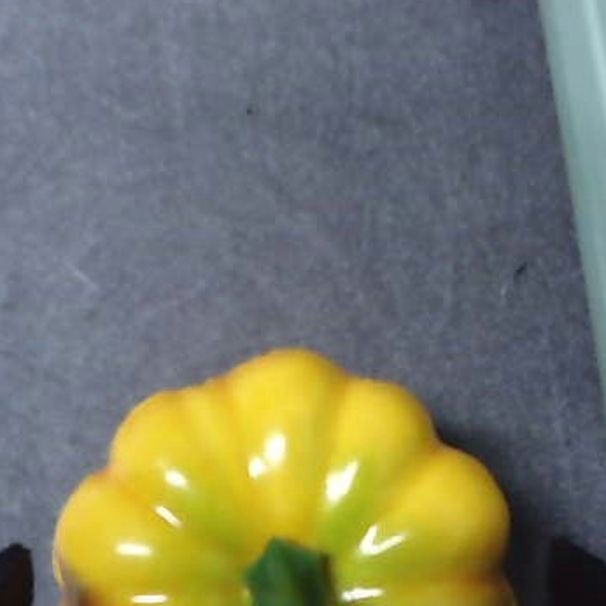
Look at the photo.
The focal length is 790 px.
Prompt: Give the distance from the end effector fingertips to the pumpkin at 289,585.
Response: ~1.0 cm.

